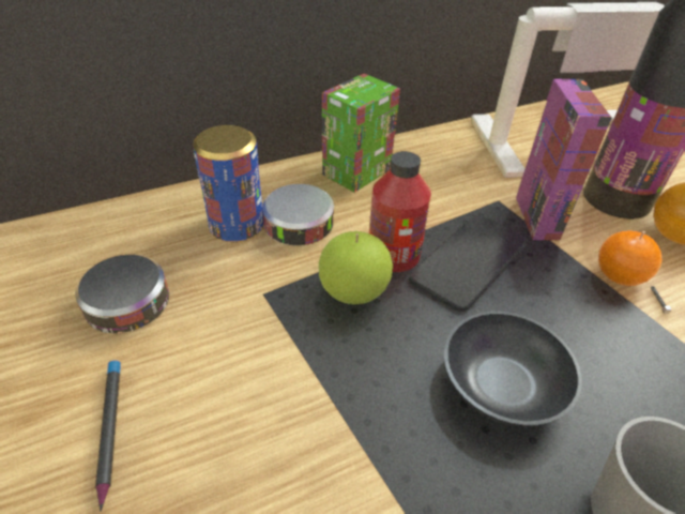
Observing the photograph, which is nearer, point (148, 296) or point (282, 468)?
point (282, 468)

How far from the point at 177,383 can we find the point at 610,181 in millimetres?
559

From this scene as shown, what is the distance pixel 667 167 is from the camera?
618 mm

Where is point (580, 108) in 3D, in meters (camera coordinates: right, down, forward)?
(0.243, -0.152, 0.532)

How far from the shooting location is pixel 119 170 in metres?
0.743

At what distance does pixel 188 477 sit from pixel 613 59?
70.9cm

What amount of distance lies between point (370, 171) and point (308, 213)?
0.137 meters

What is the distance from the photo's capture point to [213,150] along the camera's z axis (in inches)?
21.15

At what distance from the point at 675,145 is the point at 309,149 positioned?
51.3cm

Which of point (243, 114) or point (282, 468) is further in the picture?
point (243, 114)

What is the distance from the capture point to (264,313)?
540 millimetres

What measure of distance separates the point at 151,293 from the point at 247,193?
0.490 feet

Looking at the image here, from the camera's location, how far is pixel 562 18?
2.137 feet

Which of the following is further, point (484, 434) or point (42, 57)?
point (42, 57)

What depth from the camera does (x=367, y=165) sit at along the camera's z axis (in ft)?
2.243

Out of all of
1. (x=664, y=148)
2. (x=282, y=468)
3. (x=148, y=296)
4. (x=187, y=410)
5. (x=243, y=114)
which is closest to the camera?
(x=282, y=468)

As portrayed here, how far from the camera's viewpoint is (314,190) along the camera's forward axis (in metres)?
0.638

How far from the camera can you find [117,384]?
0.463 meters

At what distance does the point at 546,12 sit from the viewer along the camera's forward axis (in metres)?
0.648

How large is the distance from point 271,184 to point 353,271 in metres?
0.252

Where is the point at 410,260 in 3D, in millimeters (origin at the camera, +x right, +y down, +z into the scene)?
(76, 4, 582)

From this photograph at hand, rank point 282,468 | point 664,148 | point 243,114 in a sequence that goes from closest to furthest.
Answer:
point 282,468 → point 664,148 → point 243,114

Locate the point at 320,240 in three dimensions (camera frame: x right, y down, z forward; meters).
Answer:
(-0.026, -0.020, 0.617)
